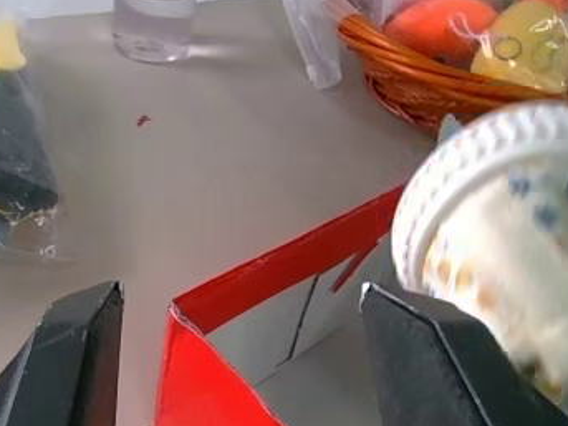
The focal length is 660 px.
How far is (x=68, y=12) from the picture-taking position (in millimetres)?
514

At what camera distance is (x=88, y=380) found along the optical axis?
69 millimetres

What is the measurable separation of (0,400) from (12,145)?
28.3 centimetres

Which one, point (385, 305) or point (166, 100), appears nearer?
point (385, 305)

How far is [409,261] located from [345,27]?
0.34m

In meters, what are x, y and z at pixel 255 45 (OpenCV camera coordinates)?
(-0.025, -0.138, 0.559)

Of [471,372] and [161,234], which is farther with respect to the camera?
[161,234]

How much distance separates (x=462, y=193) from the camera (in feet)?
0.54

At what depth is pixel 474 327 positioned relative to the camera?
82 millimetres

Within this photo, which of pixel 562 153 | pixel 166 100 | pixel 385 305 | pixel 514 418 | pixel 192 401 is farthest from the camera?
pixel 166 100

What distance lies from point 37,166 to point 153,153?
101 mm

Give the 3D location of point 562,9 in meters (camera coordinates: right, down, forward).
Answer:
(0.178, -0.131, 0.466)

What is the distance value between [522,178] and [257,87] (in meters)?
0.36

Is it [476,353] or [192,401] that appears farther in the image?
[192,401]

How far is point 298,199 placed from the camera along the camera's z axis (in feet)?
1.34

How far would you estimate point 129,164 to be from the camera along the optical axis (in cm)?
40.4

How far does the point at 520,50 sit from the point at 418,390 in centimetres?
42.1

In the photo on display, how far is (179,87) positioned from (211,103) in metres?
0.03

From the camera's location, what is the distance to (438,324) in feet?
0.27

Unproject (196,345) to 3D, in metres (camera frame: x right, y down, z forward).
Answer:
(-0.027, 0.041, 0.200)

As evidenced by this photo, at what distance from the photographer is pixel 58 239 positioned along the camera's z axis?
0.34 metres

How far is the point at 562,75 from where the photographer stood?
466 mm

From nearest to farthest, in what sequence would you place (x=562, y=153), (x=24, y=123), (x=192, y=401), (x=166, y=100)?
(x=562, y=153) < (x=192, y=401) < (x=24, y=123) < (x=166, y=100)
